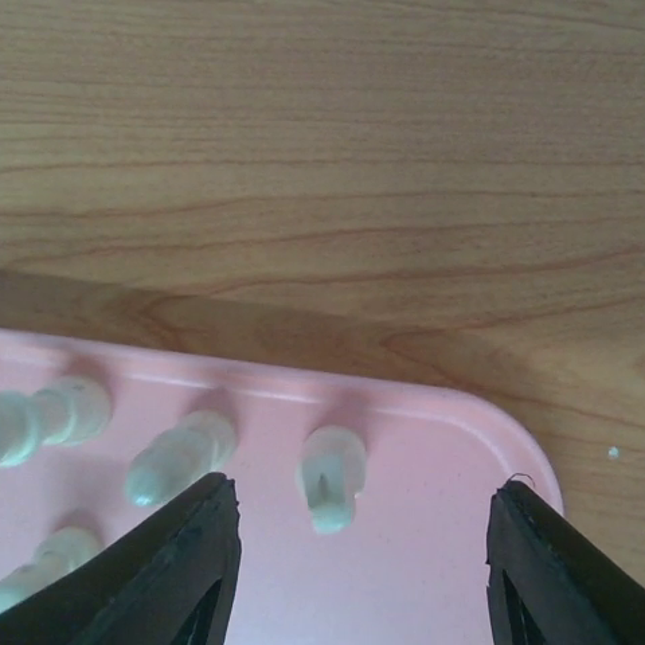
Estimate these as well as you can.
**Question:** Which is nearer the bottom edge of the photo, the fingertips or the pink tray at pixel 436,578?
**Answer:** The pink tray at pixel 436,578.

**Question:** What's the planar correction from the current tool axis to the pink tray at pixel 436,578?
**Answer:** 1.8 cm right; 5.2 cm down.

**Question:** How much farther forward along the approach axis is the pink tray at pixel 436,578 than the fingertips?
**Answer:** 2.6 cm.

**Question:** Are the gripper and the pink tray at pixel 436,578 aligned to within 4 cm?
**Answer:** No.

